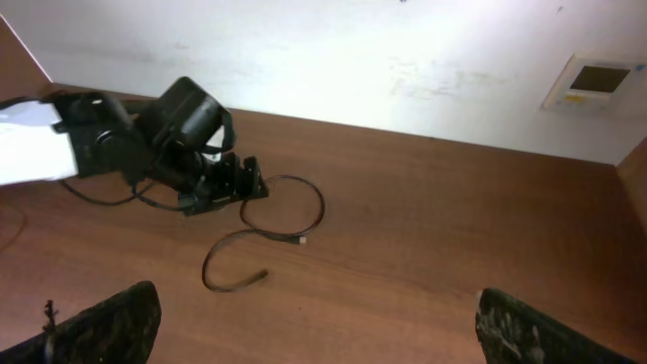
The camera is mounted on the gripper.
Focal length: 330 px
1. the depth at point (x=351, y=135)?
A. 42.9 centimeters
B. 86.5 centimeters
B. 86.5 centimeters
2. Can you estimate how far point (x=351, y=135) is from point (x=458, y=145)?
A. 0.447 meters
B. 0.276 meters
B. 0.276 meters
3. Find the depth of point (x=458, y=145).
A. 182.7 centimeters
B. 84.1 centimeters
B. 84.1 centimeters
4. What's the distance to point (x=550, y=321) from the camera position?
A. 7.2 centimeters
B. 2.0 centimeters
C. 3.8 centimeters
A. 7.2 centimeters
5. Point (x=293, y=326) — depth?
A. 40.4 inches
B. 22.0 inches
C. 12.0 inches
B. 22.0 inches
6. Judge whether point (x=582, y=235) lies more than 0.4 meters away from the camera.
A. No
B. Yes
B. Yes
